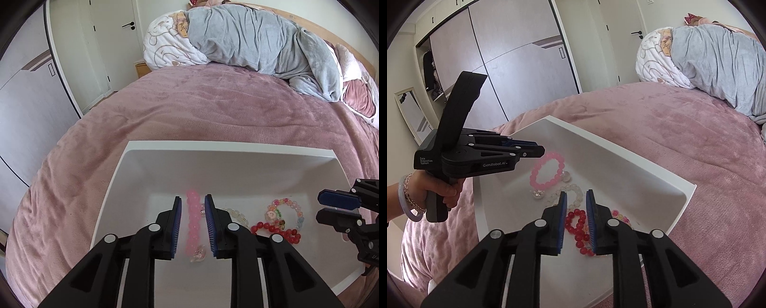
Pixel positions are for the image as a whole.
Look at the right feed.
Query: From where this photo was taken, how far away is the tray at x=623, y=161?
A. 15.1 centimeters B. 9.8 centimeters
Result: A
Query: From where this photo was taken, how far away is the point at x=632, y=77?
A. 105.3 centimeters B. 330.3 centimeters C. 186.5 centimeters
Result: C
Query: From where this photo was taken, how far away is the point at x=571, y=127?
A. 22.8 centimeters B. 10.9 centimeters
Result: A
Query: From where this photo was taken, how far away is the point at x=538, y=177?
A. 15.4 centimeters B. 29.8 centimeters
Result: B
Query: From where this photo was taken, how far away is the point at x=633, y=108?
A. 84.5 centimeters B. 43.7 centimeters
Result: B
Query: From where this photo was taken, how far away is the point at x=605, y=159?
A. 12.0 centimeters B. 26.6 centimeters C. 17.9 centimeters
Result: C
